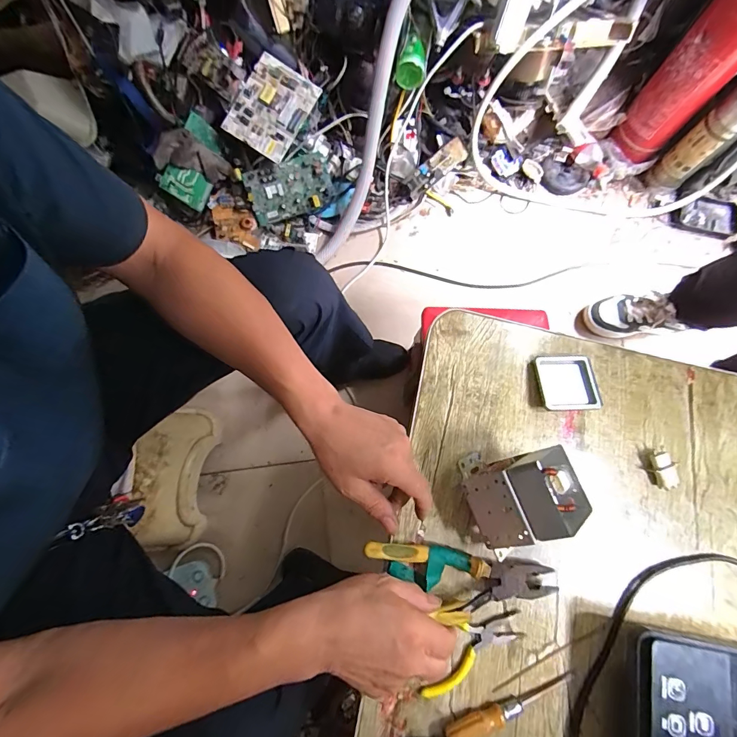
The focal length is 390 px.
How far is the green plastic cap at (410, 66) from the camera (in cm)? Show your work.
Edges: (417, 35), (406, 91)
Real span ~ 12.9 cm
Span in the image = sqrt((417 - 406)**2 + (91 - 35)**2) = 57 px
Distance = focal length * real span / span in the image = 390 * 12.9 / 57 = 88.3 cm
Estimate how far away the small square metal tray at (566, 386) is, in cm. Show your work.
Edges: (536, 383), (597, 383)
Real span ~ 7.4 cm
Span in the image = 597 - 536 = 61 px
Distance = focal length * real span / span in the image = 390 * 7.4 / 61 = 47.3 cm
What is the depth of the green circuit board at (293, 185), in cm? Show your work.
Edges: (248, 200), (330, 172)
Real span ~ 21.5 cm
Span in the image = sqrt((330 - 248)**2 + (200 - 172)**2) = 87 px
Distance = focal length * real span / span in the image = 390 * 21.5 / 87 = 96.4 cm
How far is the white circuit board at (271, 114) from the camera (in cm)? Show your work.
Edges: (296, 71), (247, 145)
Real span ~ 19.9 cm
Span in the image = sqrt((296 - 247)**2 + (145 - 71)**2) = 89 px
Distance = focal length * real span / span in the image = 390 * 19.9 / 89 = 87.2 cm
